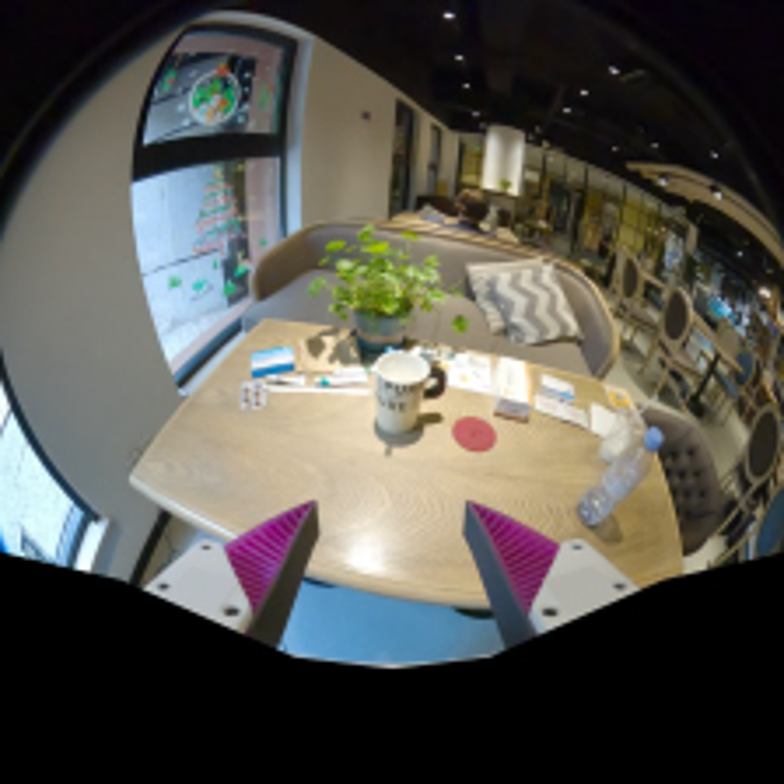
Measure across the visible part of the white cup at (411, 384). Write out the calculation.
Actual size ≈ 13.4 cm
Edge pixels: (411, 355), (411, 428)
Apparent size = 428 - 355 = 73 px
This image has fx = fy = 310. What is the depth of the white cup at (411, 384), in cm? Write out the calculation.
Distance from the camera = focal length × actual size / apparent size = 310 × 13.4 / 73 = 56.9 cm
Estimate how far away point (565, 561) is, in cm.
8.1
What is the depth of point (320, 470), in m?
0.496
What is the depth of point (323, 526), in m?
0.421
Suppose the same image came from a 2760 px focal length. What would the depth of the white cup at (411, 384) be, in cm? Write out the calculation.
Distance from the camera = focal length × actual size / apparent size = 2760 × 13.4 / 73 = 506.6 cm
